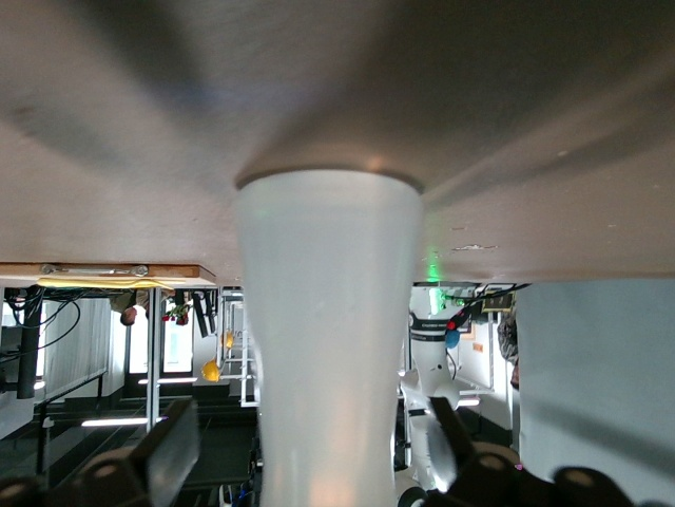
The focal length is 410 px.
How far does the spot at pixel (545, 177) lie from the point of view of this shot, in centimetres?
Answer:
Approximately 13.4 centimetres.
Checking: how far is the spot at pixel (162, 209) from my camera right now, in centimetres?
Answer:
The spot at pixel (162, 209) sits about 18.2 centimetres away.
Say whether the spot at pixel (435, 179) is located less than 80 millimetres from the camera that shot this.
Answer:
no
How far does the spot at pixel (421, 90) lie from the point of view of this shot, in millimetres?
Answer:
78 millimetres or so.
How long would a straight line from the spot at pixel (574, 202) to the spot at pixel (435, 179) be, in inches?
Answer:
About 2.9 inches.
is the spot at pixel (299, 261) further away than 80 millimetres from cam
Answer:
yes
